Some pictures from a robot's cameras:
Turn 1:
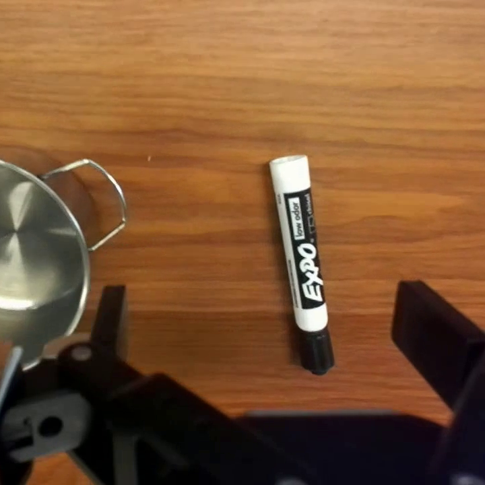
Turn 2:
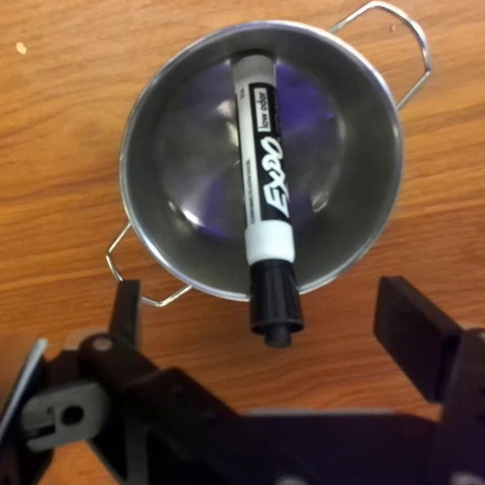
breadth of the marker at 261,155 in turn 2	1.5 cm
